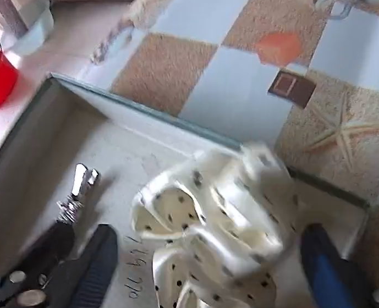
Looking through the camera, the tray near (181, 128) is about 16.7 centimetres away.
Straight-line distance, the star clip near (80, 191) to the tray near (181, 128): 7.9 centimetres.
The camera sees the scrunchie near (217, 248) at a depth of 11.6 centimetres.
